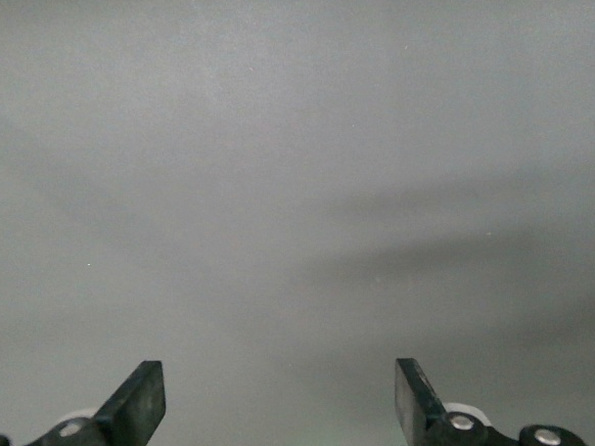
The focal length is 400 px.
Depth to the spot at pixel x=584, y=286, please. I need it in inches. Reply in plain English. The estimated depth of the spot at pixel x=584, y=286 from the camera is 20.6 inches.
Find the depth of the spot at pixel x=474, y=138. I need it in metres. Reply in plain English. From where the picture was taken, the spot at pixel x=474, y=138 is about 0.480 metres away.
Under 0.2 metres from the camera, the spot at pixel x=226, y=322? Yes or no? no
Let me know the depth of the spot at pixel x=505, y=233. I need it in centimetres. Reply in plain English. The range from the camera to the spot at pixel x=505, y=233 is 51.0 centimetres.
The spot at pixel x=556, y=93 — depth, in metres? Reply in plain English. From where the picture was taken, the spot at pixel x=556, y=93 is about 0.463 metres away.
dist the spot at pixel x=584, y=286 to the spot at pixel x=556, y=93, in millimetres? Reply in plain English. Taking depth into account, the spot at pixel x=584, y=286 and the spot at pixel x=556, y=93 are 262 millimetres apart.
